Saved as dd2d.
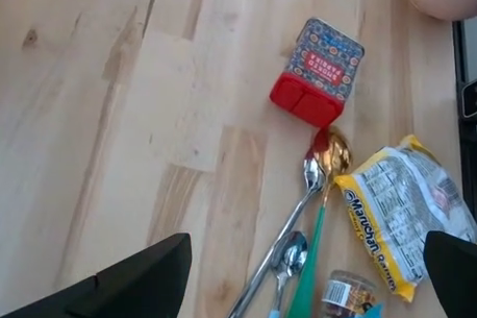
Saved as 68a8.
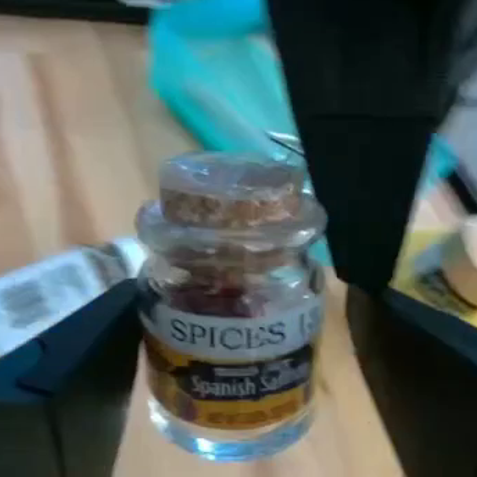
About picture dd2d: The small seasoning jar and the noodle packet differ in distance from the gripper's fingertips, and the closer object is the small seasoning jar.
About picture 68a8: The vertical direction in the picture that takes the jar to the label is down.
